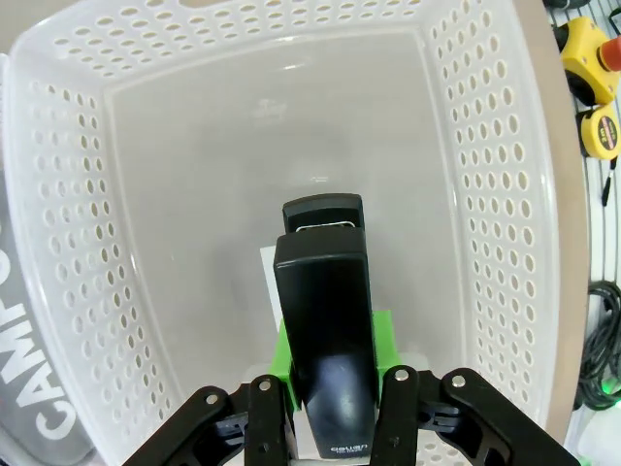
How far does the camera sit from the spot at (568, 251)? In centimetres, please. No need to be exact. 20 centimetres from the camera.
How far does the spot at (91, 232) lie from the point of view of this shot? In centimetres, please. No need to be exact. About 15 centimetres.
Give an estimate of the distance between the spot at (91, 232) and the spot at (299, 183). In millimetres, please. Best guess: 110 millimetres.
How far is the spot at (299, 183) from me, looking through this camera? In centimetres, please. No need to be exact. Roughly 18 centimetres.
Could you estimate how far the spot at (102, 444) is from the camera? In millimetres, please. Maybe 125 millimetres.
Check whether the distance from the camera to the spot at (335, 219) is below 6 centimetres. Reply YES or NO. NO.
